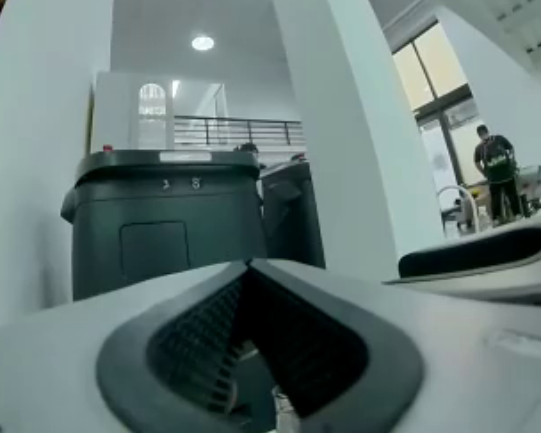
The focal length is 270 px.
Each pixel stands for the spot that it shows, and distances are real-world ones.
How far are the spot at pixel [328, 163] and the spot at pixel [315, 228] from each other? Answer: About 15.9 inches.
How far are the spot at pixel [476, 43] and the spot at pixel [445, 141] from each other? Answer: About 80.3 inches.
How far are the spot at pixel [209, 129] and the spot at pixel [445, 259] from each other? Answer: About 214.5 inches.
